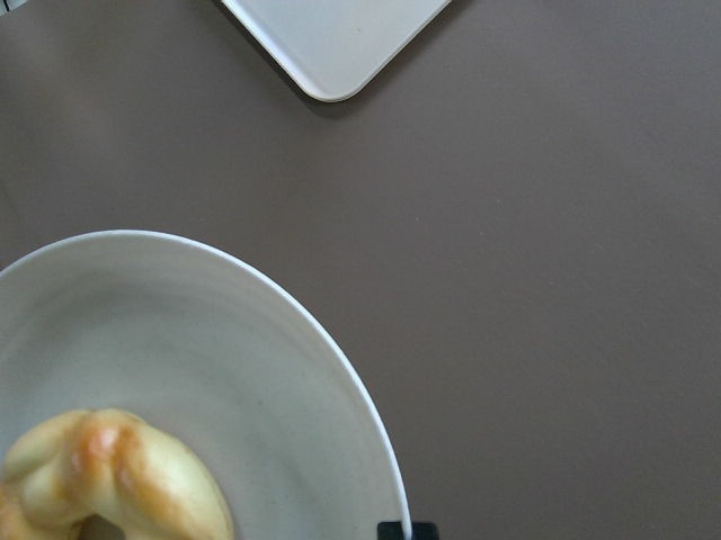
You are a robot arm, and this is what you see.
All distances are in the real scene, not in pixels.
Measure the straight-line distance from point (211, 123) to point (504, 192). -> about 10.1 in
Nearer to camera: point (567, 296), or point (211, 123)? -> point (567, 296)
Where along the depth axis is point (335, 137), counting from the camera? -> about 16.5 in
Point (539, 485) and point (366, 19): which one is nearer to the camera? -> point (539, 485)
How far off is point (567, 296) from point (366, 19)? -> about 10.6 in
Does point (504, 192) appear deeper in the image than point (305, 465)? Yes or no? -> yes
